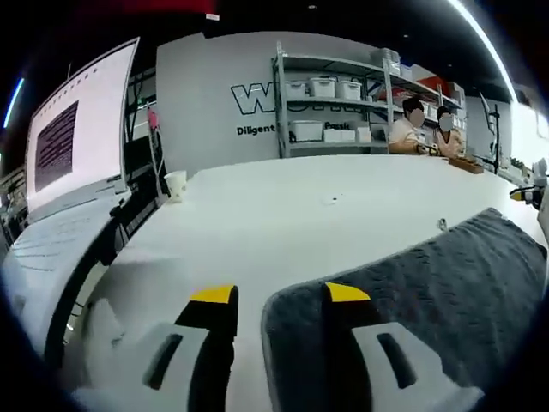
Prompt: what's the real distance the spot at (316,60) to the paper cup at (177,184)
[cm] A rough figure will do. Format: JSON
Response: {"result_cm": 226}

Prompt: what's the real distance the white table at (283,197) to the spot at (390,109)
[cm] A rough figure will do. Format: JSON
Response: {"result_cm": 246}

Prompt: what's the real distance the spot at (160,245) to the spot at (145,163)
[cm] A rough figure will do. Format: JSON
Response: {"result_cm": 274}

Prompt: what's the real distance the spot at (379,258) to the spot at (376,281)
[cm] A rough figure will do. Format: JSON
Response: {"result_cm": 5}

